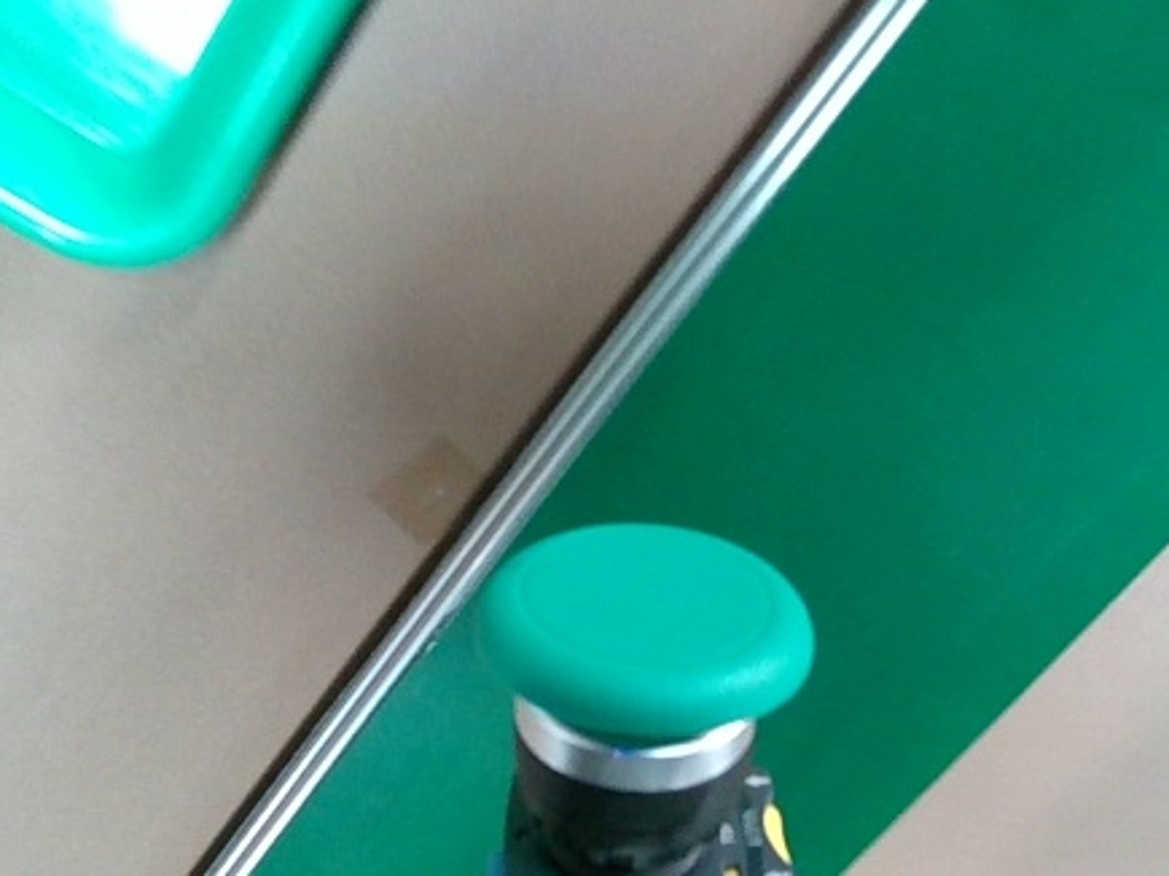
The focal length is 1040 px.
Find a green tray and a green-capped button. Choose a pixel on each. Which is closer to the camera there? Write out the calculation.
Green tray: pixel (100, 81), depth ≈ 23.5 cm
Green-capped button: pixel (643, 632), depth ≈ 12.4 cm
Compare the depths: 12.4 < 23.5
Closer: green-capped button
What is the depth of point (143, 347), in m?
0.265
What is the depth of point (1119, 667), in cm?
39.7
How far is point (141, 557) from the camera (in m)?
0.292
